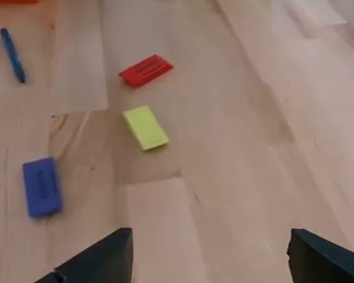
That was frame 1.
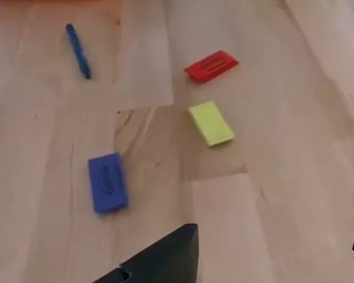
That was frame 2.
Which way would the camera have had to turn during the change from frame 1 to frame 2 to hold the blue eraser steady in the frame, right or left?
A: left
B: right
B: right
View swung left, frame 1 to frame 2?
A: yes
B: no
A: yes
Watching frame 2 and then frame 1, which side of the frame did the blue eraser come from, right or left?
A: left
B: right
B: right
